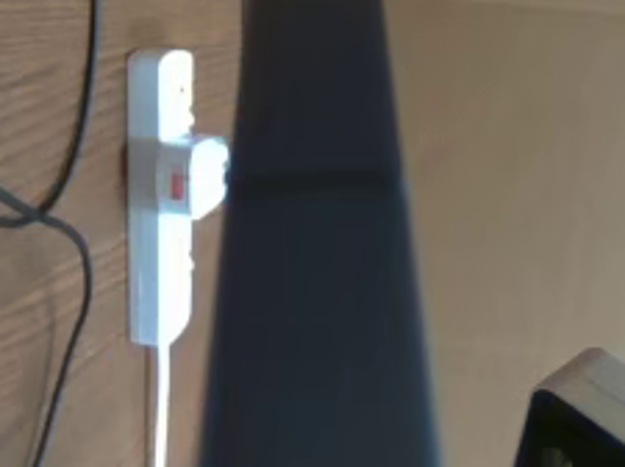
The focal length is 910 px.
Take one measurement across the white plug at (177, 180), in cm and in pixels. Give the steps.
True size ≈ 20.3 cm
Endpoints: (177, 51), (177, 334)
Size in the image = 334 - 51 = 283 px
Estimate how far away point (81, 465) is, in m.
0.586
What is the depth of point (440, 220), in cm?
98.4
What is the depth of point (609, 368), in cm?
22.6
